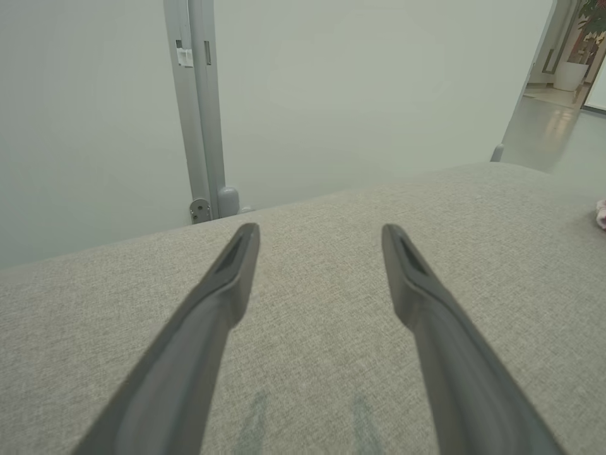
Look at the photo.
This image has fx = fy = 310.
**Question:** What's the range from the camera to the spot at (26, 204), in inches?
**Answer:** 17.7 in

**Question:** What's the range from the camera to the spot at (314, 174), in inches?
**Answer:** 27.9 in

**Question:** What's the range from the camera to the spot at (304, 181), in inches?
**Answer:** 27.8 in

